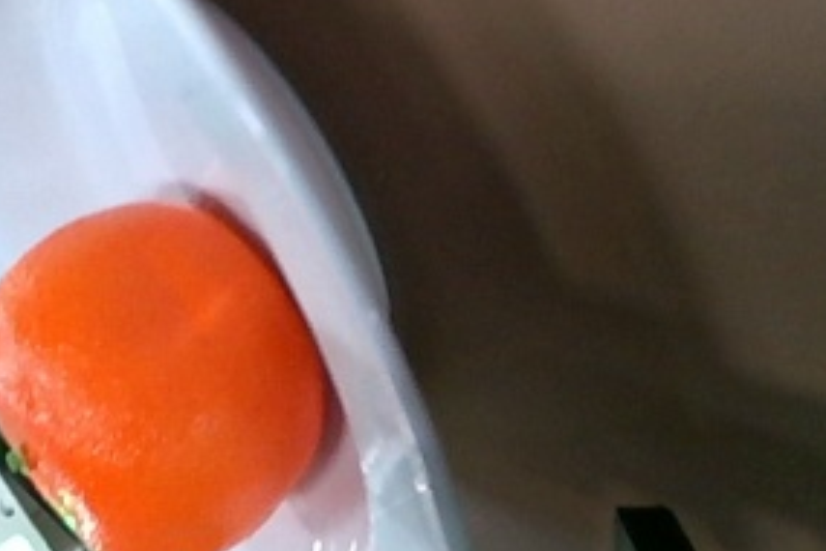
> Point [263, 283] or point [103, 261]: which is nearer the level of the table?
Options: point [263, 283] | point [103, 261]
point [263, 283]
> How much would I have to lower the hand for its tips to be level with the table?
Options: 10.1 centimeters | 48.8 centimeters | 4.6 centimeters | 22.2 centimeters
4.6 centimeters
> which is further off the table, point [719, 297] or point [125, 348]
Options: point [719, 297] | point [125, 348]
point [125, 348]
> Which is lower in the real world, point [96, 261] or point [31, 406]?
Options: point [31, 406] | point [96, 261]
point [96, 261]
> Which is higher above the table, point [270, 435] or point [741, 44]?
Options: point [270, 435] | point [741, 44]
point [270, 435]
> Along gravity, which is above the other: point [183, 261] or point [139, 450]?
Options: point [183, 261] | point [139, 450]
point [139, 450]
